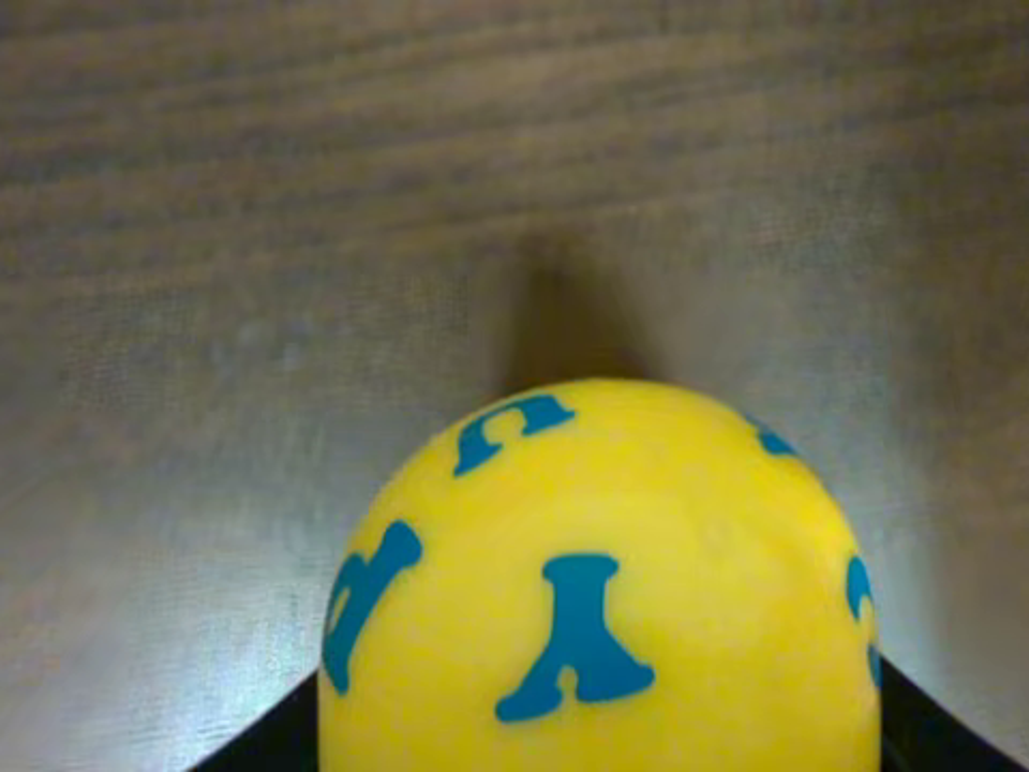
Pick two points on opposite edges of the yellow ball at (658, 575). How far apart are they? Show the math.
Actual size ≈ 4.9 cm
Opposite edges: (339, 575), (865, 575)
Size in pixels = 865 − 339 = 526 px
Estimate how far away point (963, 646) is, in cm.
12.8
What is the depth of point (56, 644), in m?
0.121
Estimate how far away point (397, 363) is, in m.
0.109
